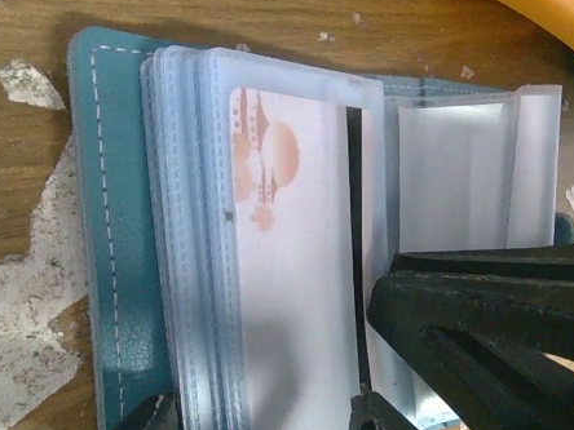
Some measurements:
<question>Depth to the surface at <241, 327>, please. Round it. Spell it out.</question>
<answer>nine centimetres</answer>
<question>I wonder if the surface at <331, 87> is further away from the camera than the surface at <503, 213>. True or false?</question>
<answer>false</answer>
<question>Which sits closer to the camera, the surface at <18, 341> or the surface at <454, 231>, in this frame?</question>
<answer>the surface at <18, 341></answer>
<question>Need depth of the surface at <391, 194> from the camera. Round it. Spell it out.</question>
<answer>fourteen centimetres</answer>
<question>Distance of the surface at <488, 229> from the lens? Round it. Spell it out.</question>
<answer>fourteen centimetres</answer>
